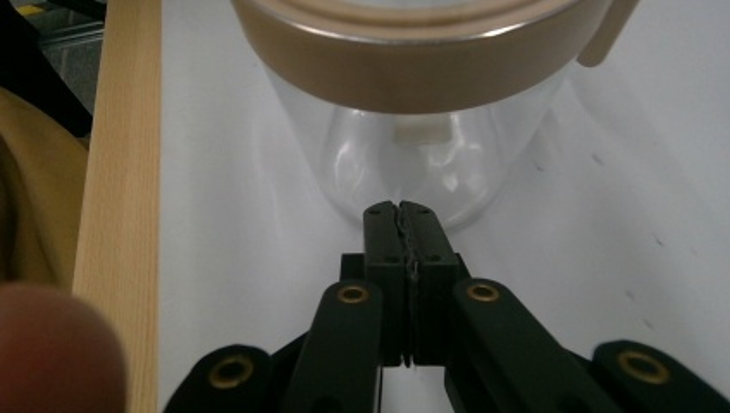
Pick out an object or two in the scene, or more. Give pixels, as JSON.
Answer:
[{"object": "jar", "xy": [405, 145]}]

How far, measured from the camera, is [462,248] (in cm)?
13.5

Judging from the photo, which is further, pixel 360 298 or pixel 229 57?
pixel 229 57

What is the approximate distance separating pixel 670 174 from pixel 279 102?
160 mm

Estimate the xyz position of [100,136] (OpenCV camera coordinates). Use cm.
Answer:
(-13.5, -3.5, 19.0)

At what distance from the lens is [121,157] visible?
0.602 feet

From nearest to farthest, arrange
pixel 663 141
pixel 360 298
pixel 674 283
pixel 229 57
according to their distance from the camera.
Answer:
pixel 360 298, pixel 674 283, pixel 663 141, pixel 229 57

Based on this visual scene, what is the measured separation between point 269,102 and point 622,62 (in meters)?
0.156

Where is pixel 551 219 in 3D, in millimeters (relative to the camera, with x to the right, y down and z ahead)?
(69, 5, 137)

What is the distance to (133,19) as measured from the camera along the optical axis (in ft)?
0.720

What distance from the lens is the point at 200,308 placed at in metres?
0.136

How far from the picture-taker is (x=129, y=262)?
15.5 cm

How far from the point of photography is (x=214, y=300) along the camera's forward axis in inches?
5.36

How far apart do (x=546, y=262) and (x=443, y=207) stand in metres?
0.041

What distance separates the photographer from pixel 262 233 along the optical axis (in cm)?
14.5

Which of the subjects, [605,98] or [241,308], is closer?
[241,308]

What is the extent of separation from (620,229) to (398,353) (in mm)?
103

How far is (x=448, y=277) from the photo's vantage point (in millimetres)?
75
